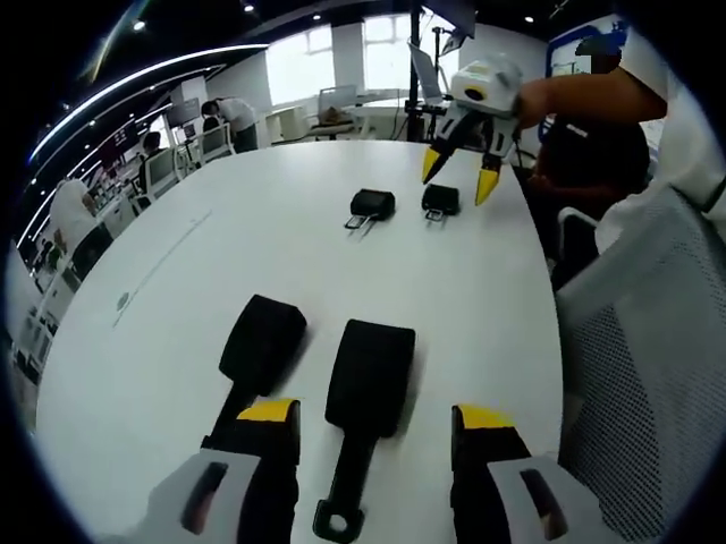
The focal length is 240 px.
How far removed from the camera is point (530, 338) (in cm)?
18.0

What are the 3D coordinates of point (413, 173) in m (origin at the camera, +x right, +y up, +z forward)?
(0.074, 0.215, 0.408)

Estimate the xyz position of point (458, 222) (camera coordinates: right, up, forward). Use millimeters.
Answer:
(113, 88, 295)

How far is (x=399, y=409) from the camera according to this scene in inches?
5.32

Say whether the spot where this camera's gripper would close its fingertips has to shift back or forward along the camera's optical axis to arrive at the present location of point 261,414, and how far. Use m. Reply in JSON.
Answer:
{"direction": "back", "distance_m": 0.035}

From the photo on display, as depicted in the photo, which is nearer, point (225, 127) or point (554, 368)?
point (554, 368)

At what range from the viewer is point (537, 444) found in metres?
0.12

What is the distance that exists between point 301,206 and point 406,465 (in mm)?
347

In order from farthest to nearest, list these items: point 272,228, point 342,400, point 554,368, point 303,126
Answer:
point 303,126, point 272,228, point 554,368, point 342,400

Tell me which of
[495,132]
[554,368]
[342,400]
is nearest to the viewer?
[342,400]

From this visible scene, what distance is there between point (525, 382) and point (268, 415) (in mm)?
181

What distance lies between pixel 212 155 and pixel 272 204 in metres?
2.46

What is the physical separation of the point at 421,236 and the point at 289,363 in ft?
0.65

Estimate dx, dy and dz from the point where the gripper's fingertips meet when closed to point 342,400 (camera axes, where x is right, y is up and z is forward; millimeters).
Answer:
(-23, -9, 18)

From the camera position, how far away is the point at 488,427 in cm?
7.8

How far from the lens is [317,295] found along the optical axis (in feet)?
0.73

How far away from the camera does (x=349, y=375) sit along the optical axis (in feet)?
0.45

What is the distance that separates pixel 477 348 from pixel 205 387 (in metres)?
0.23

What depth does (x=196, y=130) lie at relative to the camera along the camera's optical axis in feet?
5.89

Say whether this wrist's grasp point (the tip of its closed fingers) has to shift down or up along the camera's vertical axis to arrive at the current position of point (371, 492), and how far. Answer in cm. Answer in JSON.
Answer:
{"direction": "down", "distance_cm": 7.0}

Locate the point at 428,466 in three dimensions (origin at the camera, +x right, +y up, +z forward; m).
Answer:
(0.035, -0.115, 0.122)

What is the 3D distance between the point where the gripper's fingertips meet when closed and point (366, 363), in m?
0.03

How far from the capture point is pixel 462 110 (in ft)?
0.78

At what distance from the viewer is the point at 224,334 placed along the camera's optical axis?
195 mm

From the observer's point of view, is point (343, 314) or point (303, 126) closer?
point (343, 314)

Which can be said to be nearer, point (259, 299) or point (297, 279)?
point (259, 299)

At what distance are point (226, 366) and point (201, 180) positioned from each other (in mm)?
695
